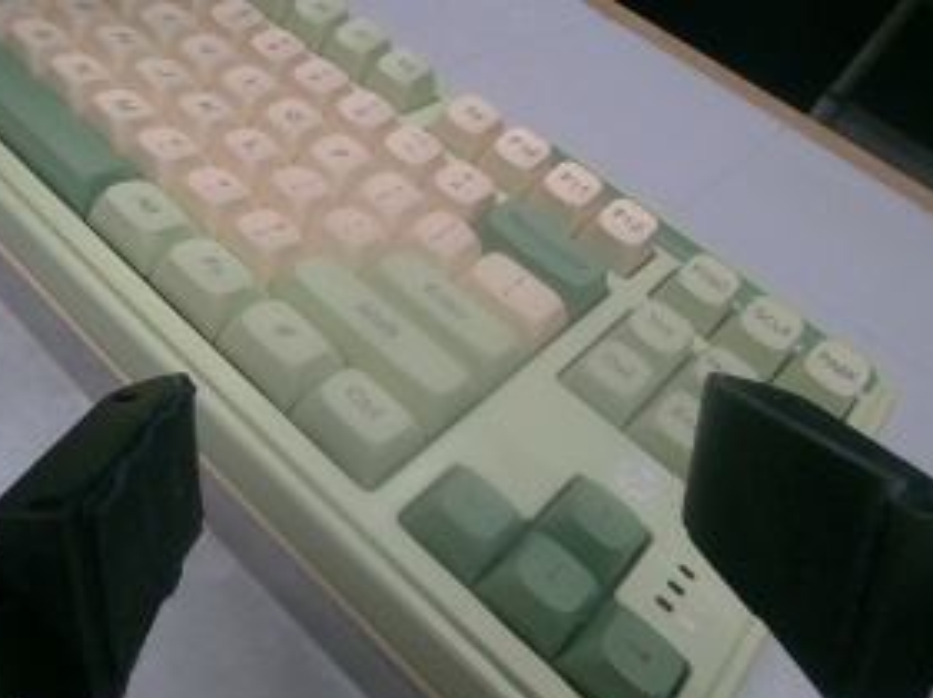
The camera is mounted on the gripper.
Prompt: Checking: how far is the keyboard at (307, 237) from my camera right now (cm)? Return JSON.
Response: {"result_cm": 17.8}

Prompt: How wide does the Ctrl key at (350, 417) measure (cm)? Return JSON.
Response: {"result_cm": 2.2}

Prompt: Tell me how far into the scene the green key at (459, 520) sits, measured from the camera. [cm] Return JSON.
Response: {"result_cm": 13.3}

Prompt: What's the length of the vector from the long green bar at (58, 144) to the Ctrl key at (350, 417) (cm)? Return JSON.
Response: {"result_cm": 10.0}

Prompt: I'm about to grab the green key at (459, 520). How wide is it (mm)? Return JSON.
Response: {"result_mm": 17}

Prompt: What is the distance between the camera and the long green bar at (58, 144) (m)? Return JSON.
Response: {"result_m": 0.171}

